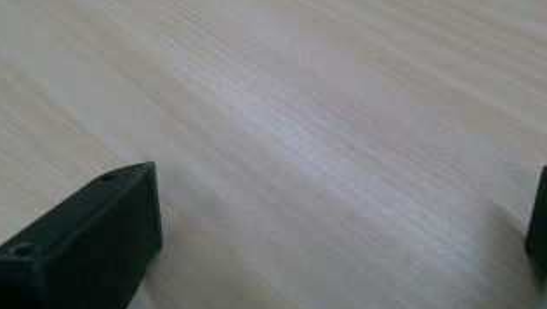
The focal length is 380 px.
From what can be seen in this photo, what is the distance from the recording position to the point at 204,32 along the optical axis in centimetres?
13.2

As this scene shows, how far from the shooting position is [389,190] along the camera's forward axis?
104 mm

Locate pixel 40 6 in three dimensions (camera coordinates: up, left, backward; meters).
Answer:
(0.054, 0.084, -0.143)

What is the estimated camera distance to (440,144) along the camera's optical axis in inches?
4.27

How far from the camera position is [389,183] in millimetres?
105

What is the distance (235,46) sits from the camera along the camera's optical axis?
0.423 feet

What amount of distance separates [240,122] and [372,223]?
0.049 m

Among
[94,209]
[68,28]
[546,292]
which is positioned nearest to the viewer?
[94,209]

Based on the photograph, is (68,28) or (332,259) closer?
(332,259)

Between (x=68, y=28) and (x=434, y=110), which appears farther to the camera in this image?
(x=68, y=28)

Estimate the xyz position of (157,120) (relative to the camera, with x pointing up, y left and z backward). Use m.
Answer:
(0.010, 0.035, -0.118)

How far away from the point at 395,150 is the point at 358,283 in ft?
0.130

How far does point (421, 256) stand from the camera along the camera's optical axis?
3.77 inches

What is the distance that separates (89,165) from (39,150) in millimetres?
17

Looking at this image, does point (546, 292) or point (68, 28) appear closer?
point (546, 292)

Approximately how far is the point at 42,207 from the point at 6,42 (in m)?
0.066

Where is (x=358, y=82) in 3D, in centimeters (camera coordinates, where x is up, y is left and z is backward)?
(2.3, -2.8, -12.0)

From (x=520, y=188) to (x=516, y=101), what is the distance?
30 millimetres

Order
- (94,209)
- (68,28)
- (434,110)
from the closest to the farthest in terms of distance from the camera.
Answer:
(94,209), (434,110), (68,28)

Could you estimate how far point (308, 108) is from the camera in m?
0.117

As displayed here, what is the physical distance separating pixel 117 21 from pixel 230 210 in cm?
8.2

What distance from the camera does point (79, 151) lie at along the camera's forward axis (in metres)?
0.116

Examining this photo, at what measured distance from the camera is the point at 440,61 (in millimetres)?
121
